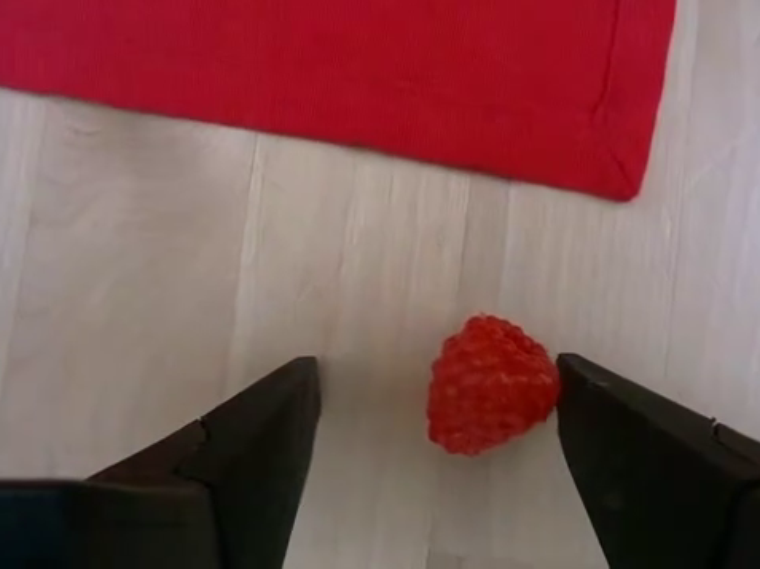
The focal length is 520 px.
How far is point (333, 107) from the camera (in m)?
0.103
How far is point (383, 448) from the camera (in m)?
0.100
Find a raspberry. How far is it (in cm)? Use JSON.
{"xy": [493, 388], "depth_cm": 8.9}
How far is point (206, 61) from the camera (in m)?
0.102
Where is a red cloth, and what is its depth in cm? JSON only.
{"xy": [504, 83], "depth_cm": 10.4}
